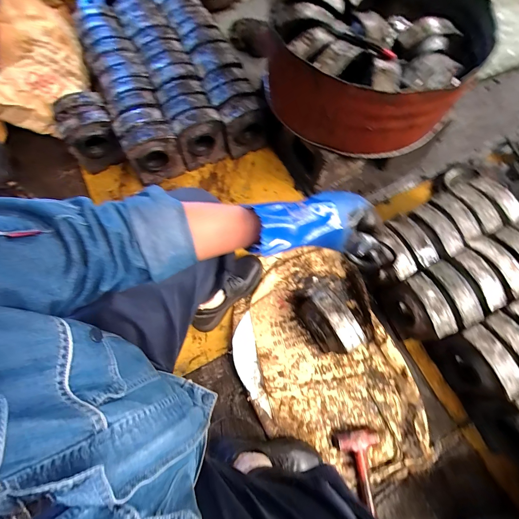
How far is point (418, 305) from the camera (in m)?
0.715
